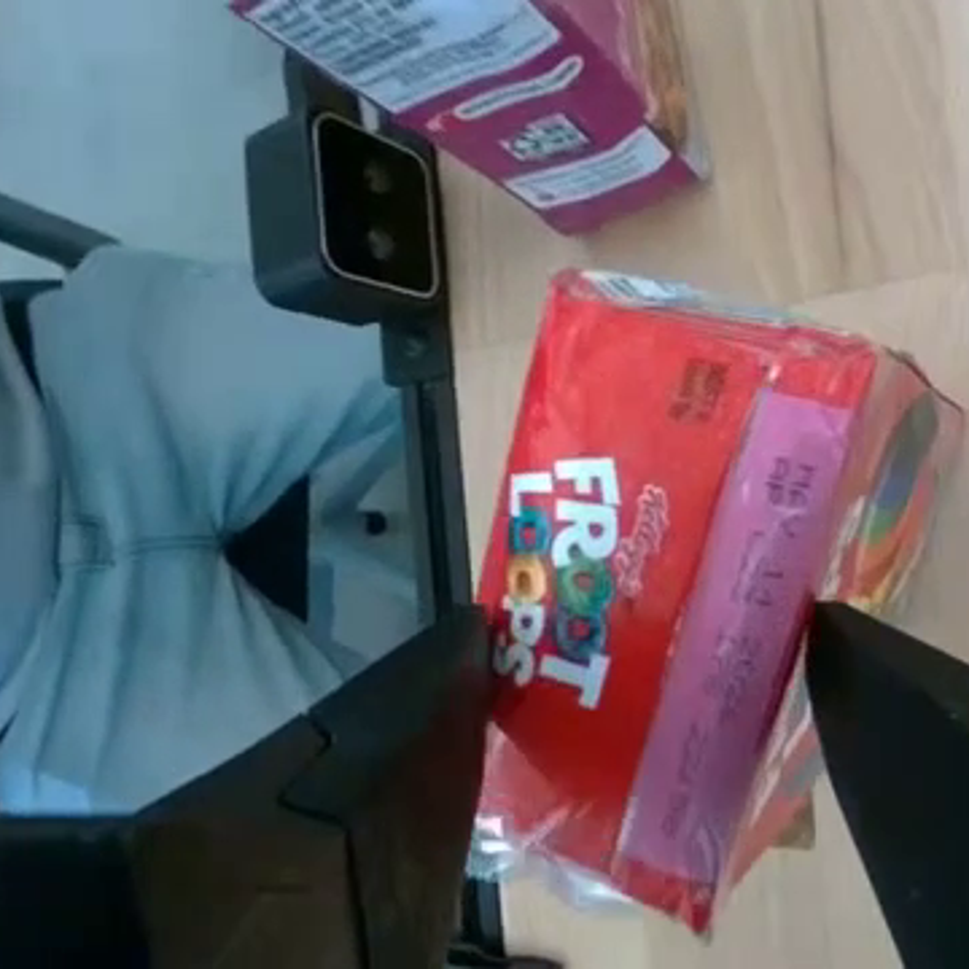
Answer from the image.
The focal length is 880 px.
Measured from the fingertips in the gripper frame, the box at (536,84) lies 0.02 meters to the left, 0.07 meters up and 0.08 meters forward.
